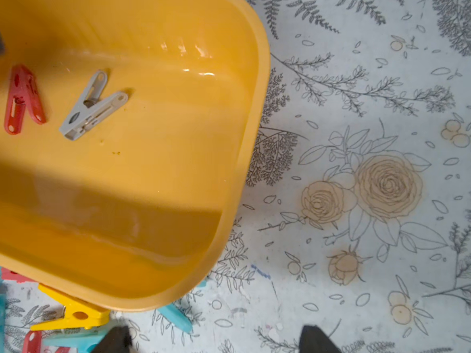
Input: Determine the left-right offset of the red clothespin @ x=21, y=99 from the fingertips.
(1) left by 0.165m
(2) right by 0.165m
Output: (1)
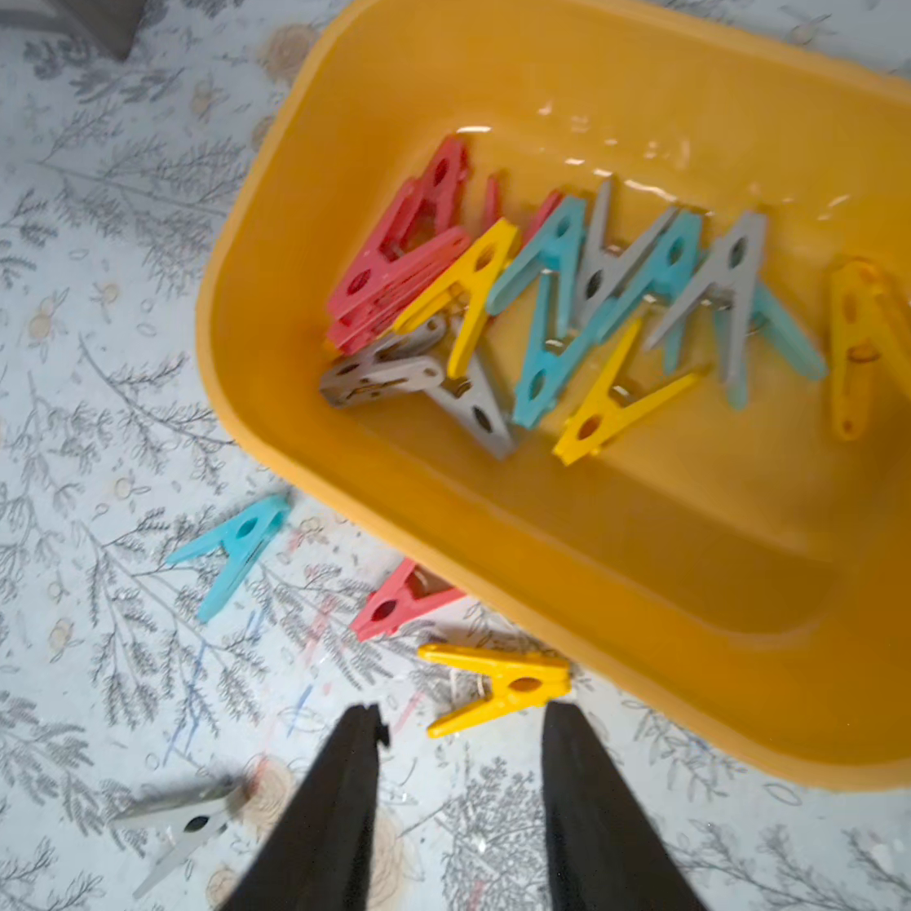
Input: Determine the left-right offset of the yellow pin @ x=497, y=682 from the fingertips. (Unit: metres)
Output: right by 0.013m
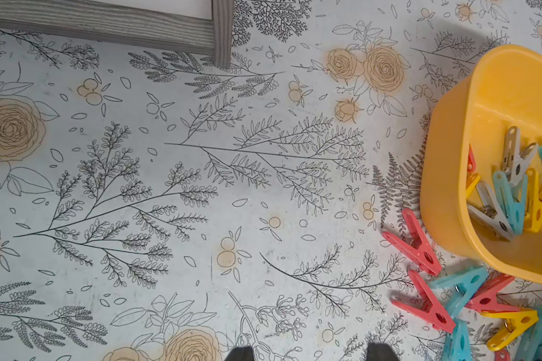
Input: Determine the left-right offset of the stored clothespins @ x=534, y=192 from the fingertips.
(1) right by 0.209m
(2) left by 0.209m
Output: (1)
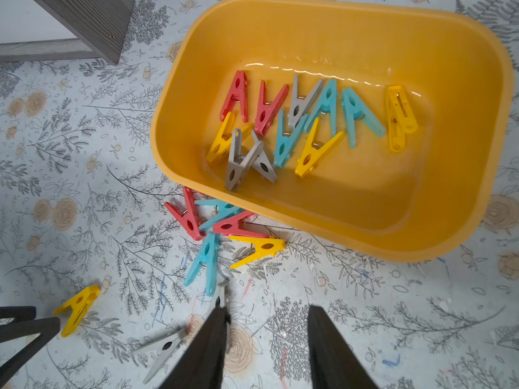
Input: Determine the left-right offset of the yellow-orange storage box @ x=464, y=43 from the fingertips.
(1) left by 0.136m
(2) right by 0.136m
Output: (2)
